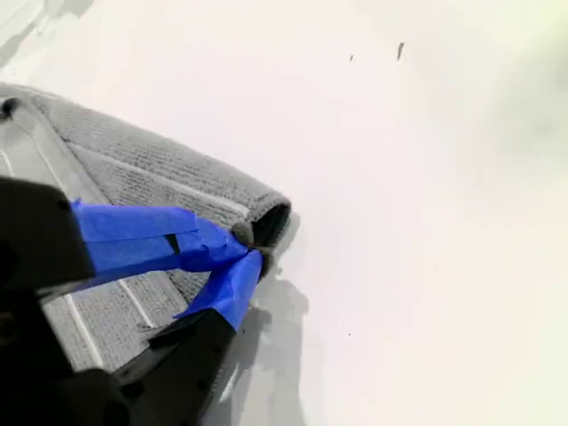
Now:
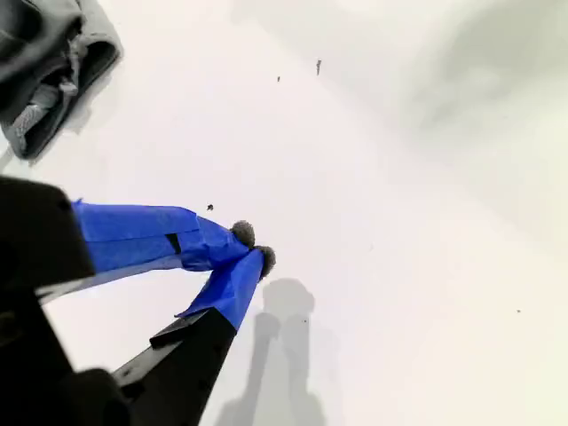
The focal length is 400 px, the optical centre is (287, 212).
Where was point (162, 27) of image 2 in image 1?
out of view
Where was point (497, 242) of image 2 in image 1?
out of view
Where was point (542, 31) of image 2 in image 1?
out of view
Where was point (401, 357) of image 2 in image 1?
[456, 403]
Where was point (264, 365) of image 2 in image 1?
[303, 378]
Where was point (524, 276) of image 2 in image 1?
out of view
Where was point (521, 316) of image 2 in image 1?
out of view
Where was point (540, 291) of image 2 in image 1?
out of view
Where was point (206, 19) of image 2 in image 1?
out of view
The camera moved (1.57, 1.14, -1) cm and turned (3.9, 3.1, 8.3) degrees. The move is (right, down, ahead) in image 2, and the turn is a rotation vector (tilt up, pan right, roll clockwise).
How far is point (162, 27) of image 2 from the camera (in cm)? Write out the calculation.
Same point in image 1: out of view, so can't triangulate
Depth by eye: about 27.7 cm
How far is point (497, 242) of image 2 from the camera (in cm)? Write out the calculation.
Same point in image 1: out of view, so can't triangulate
Depth by eye: about 12.7 cm
